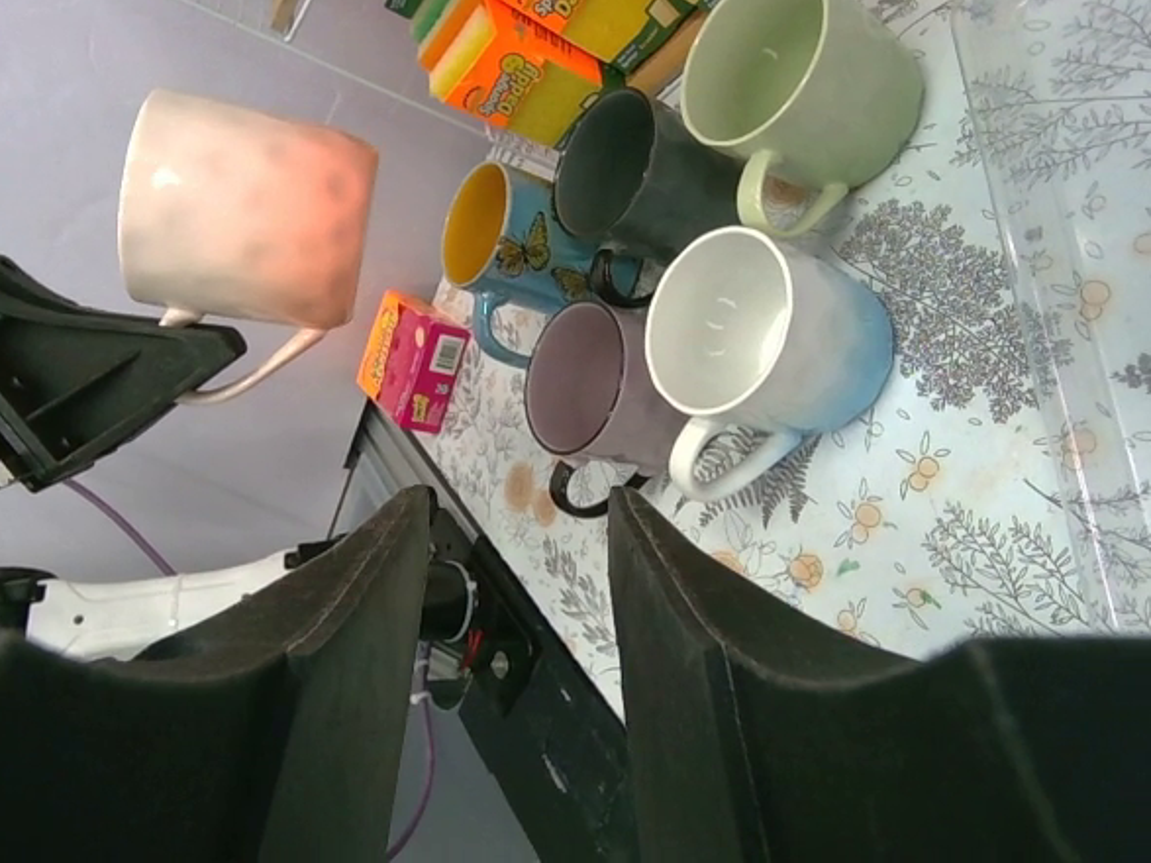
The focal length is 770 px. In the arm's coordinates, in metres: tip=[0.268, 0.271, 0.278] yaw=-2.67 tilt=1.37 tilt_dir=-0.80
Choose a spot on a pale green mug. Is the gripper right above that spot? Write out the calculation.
Pale green mug: pixel (812, 93)
Going straight down, the gripper lands at: (1082, 586)
Error right in the picture ≈ -0.029 m
Error up in the picture ≈ 0.209 m
Picture right, in the arm's axes = (cos(yaw), sin(yaw)) = (cos(-2.67), sin(-2.67)) = (-0.891, -0.454)
Picture up, in the arm's axes = (-sin(yaw), cos(yaw)) = (0.454, -0.891)
Move = error right × picture right + error up × picture up = -0.029 × (-0.891, -0.454) + 0.209 × (0.454, -0.891) = (0.121, -0.173) m
Target = tip + move = (0.268, 0.271) + (0.121, -0.173) = (0.389, 0.098) m
Length of the move = √(0.121² + (-0.173)²) = 0.211 m
Lined up (within 0.02 m)? 0.211 ≥ 0.02, so no
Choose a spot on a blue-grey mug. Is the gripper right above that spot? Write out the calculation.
Blue-grey mug: pixel (508, 253)
Going straight down, the gripper lands at: (1082, 586)
Error right in the picture ≈ -0.230 m
Error up in the picture ≈ 0.215 m
Picture right, in the arm's axes = (cos(yaw), sin(yaw)) = (cos(-2.67), sin(-2.67)) = (-0.891, -0.454)
Picture up, in the arm's axes = (-sin(yaw), cos(yaw)) = (0.454, -0.891)
Move = error right × picture right + error up × picture up = -0.230 × (-0.891, -0.454) + 0.215 × (0.454, -0.891) = (0.303, -0.087) m
Target = tip + move = (0.268, 0.271) + (0.303, -0.087) = (0.571, 0.184) m
Length of the move = √(0.303² + (-0.087)²) = 0.315 m
Lined up (within 0.02 m)? 0.315 ≥ 0.02, so no
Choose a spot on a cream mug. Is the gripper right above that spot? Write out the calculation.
Cream mug: pixel (242, 204)
Going straight down, the gripper lands at: (1082, 586)
Error right in the picture ≈ -0.144 m
Error up in the picture ≈ 0.134 m
Picture right, in the arm's axes = (cos(yaw), sin(yaw)) = (cos(-2.67), sin(-2.67)) = (-0.891, -0.454)
Picture up, in the arm's axes = (-sin(yaw), cos(yaw)) = (0.454, -0.891)
Move = error right × picture right + error up × picture up = -0.144 × (-0.891, -0.454) + 0.134 × (0.454, -0.891) = (0.189, -0.054) m
Target = tip + move = (0.268, 0.271) + (0.189, -0.054) = (0.457, 0.217) m
Length of the move = √(0.189² + (-0.054)²) = 0.197 m
Lined up (within 0.02 m)? 0.197 ≥ 0.02, so no
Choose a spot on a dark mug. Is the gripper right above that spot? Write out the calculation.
Dark mug: pixel (577, 406)
Going straight down, the gripper lands at: (1082, 586)
Error right in the picture ≈ -0.215 m
Error up in the picture ≈ 0.118 m
Picture right, in the arm's axes = (cos(yaw), sin(yaw)) = (cos(-2.67), sin(-2.67)) = (-0.891, -0.454)
Picture up, in the arm's axes = (-sin(yaw), cos(yaw)) = (0.454, -0.891)
Move = error right × picture right + error up × picture up = -0.215 × (-0.891, -0.454) + 0.118 × (0.454, -0.891) = (0.245, -0.008) m
Target = tip + move = (0.268, 0.271) + (0.245, -0.008) = (0.513, 0.263) m
Length of the move = √(0.245² + (-0.008)²) = 0.245 m
Lined up (within 0.02 m)? 0.245 ≥ 0.02, so no
